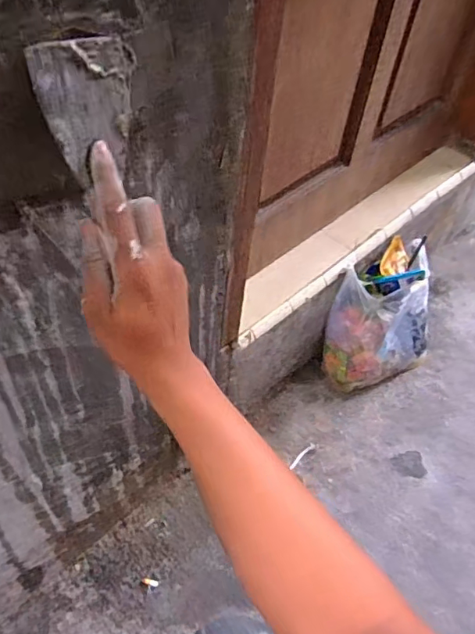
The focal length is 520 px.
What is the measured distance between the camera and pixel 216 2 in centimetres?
43.3

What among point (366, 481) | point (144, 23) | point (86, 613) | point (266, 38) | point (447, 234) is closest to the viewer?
point (144, 23)

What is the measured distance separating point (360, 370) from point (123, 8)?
87.2 cm

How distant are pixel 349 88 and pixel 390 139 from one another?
247 millimetres

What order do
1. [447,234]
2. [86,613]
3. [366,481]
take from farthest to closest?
[447,234] > [366,481] > [86,613]

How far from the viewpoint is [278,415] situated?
111.1 centimetres

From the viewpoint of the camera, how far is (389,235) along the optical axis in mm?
1121

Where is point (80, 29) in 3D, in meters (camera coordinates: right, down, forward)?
(-0.105, -0.186, 0.358)

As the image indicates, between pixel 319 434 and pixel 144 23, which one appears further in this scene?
pixel 319 434

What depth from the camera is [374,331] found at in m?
1.09

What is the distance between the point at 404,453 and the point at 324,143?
638 mm

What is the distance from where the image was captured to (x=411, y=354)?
1170 millimetres

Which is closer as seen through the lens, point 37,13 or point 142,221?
point 37,13

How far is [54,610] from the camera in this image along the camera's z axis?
2.683 feet

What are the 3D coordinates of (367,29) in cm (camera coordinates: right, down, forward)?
(18.7, -41.3, 81.9)

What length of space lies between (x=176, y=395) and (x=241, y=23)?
31.7 cm

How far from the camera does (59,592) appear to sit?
0.83 meters

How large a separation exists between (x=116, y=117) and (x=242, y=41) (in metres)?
0.15

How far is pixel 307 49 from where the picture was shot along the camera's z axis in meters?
0.75

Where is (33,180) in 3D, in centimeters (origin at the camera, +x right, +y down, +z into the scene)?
(-15.4, -9.9, 39.5)

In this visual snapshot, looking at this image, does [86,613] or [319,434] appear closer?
[86,613]

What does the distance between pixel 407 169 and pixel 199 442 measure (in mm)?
958

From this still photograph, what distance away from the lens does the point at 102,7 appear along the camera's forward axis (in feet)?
1.19
